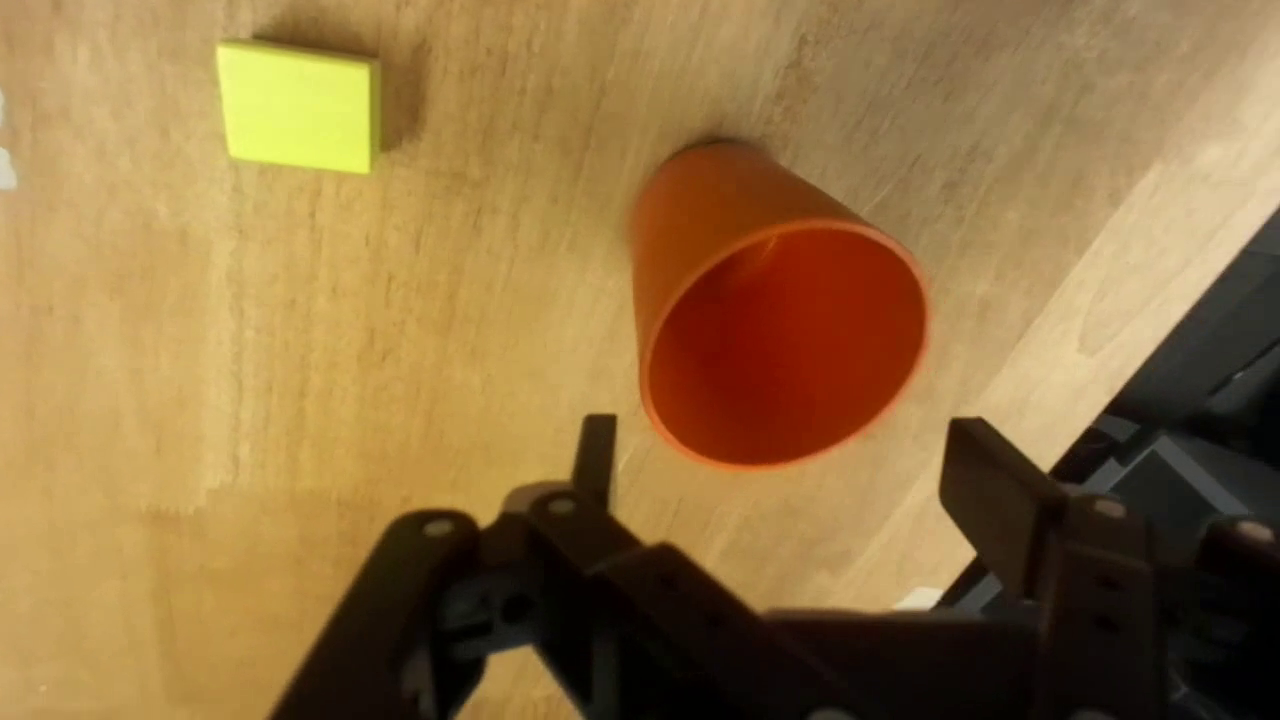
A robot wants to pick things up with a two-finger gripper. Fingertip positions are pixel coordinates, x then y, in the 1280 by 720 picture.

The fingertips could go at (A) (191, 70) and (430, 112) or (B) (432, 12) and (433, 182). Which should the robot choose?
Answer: A

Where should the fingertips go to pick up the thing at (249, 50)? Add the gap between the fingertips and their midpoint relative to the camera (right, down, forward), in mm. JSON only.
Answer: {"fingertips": [[195, 69], [425, 102]], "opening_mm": 58, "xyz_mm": [-89, -75, 200]}

